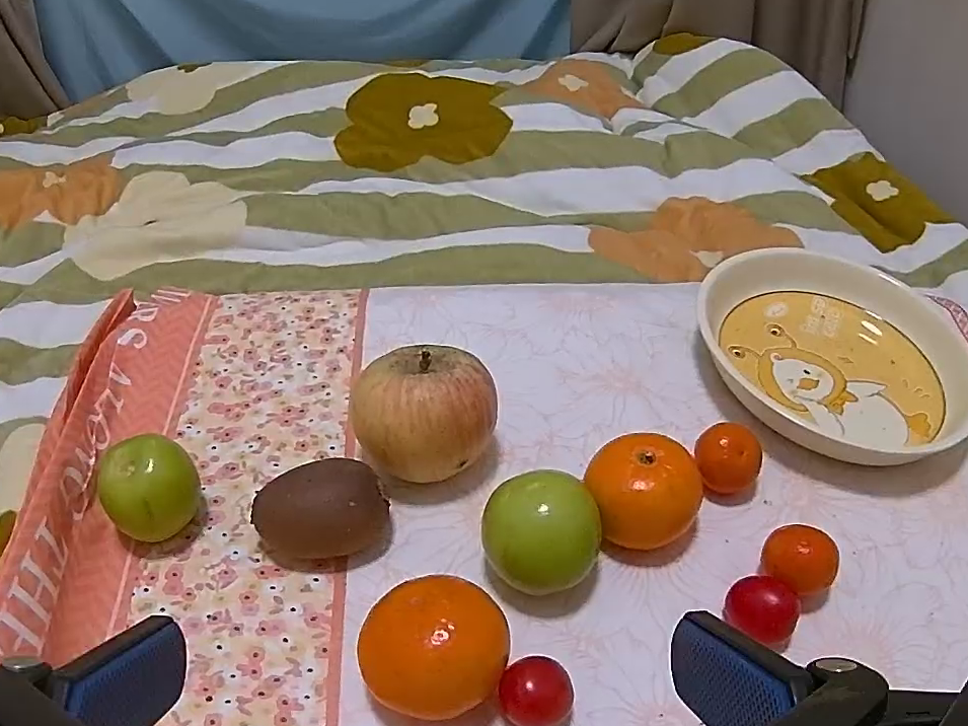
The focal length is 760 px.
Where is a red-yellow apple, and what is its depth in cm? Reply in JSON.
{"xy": [424, 413], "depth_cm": 35.4}
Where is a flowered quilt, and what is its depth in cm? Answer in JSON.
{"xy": [340, 172], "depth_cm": 99.5}
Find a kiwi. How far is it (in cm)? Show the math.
Location: (319, 507)
Edges: (259, 535), (384, 492)
Apparent size = √((384 − 259)² + (535 − 492)²) = 132 px
Real size ≈ 6.3 cm
Distance = focal length × real size ÷ apparent size = 760 × 6.3 ÷ 132 = 36.3 cm
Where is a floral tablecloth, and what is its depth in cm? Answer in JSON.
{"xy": [644, 375], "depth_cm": 44.7}
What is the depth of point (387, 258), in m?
0.87
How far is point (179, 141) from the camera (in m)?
1.06
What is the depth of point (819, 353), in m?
0.45
